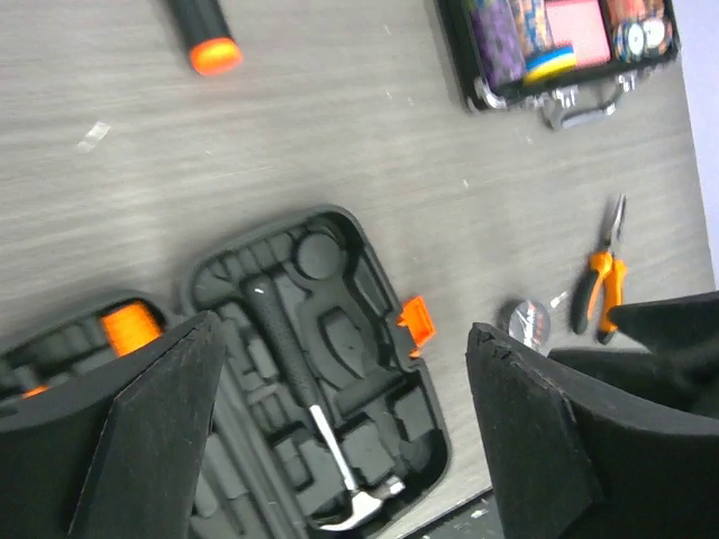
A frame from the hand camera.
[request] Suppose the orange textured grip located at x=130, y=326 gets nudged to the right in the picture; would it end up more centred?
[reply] yes
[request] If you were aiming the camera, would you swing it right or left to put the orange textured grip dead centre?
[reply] left
